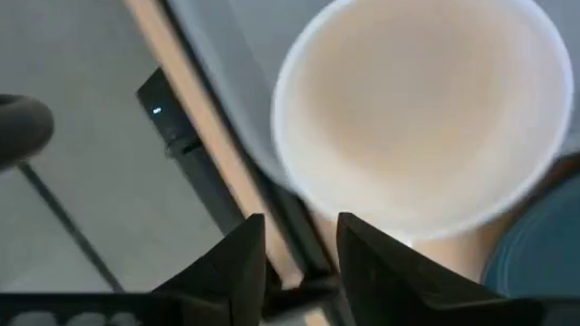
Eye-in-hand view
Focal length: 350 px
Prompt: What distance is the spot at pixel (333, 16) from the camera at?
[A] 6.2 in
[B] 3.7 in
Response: B

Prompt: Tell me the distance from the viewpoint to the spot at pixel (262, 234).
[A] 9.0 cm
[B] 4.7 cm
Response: A

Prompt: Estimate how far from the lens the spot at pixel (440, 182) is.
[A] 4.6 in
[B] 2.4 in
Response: A

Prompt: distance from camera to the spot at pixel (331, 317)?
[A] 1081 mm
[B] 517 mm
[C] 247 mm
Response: C

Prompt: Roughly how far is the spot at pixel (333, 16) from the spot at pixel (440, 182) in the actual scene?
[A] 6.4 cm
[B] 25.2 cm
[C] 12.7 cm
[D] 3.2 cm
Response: A

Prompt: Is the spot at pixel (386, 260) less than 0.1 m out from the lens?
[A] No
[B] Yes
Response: B

